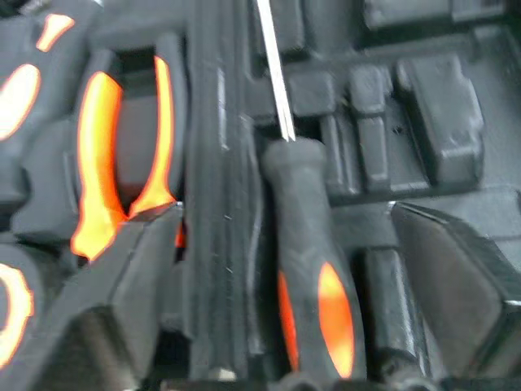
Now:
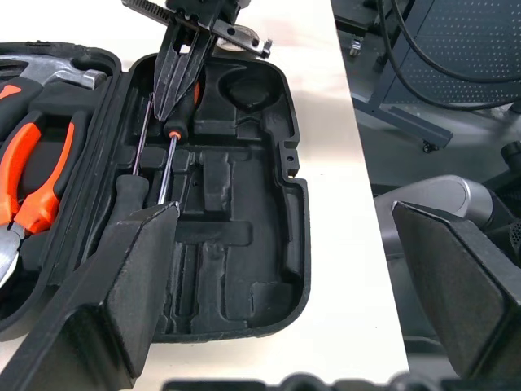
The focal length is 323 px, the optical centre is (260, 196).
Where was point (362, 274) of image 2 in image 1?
out of view
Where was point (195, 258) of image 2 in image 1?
hidden
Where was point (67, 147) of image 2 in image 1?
[166, 103]
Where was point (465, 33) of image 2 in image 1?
out of view
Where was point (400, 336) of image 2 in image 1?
out of view
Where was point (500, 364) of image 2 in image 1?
on the gripper
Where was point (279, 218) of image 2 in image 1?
out of view
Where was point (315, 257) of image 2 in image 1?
out of view
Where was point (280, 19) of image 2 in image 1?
out of view
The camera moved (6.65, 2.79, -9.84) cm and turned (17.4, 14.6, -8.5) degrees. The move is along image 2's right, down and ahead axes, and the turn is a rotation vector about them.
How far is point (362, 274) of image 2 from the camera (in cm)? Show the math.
Match in image 1: out of view, so can't triangulate
Depth ≈ 21.7 cm
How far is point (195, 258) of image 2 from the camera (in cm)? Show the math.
Match in image 1: hidden, so can't triangulate
Depth ≈ 19.6 cm
